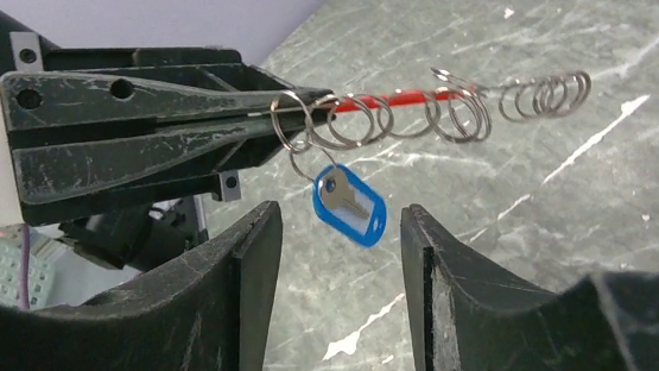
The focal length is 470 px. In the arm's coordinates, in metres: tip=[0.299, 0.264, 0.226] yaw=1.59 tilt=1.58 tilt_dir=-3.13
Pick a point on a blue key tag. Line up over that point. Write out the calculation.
Blue key tag: pixel (346, 203)
Where the gripper would land: (554, 367)
Error right in the image ≈ -0.010 m
Error up in the image ≈ 0.011 m
Image right, in the arm's axes = (cos(yaw), sin(yaw)) = (cos(1.59), sin(1.59)) = (-0.019, 1.000)
Image up, in the arm's axes = (-sin(yaw), cos(yaw)) = (-1.000, -0.019)
Move = error right × image right + error up × image up = -0.010 × (-0.019, 1.000) + 0.011 × (-1.000, -0.019) = (-0.011, -0.010) m
Goal = tip + move = (0.299, 0.264) + (-0.011, -0.010) = (0.288, 0.254) m
Length of the move = √((-0.011)² + (-0.010)²) = 0.015 m
Lined up before moving (within 0.02 m)? 0.015 < 0.02, so yes
